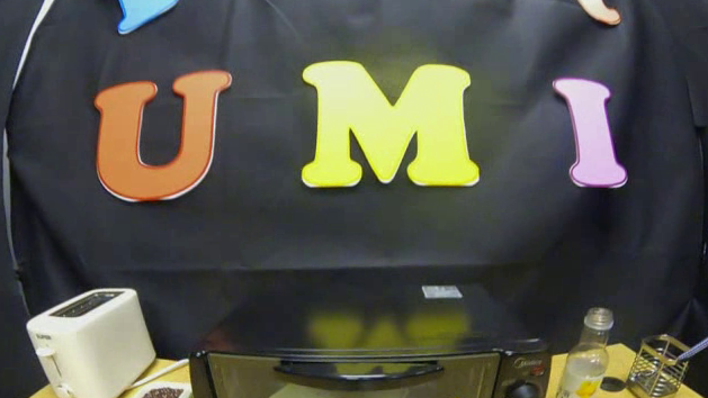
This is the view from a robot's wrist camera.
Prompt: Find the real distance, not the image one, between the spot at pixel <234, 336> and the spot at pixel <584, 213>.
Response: Straight line: 68.2 centimetres.

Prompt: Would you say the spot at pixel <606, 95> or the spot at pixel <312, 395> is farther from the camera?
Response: The spot at pixel <606, 95> sits farther back.

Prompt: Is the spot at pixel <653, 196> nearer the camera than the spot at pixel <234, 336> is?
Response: no

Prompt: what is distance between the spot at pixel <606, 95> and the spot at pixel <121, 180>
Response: They're about 103.4 centimetres apart.

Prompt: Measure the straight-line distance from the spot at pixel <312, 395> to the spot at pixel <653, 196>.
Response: Straight line: 85.1 centimetres.

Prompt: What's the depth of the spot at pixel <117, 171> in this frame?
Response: Around 59.5 centimetres.

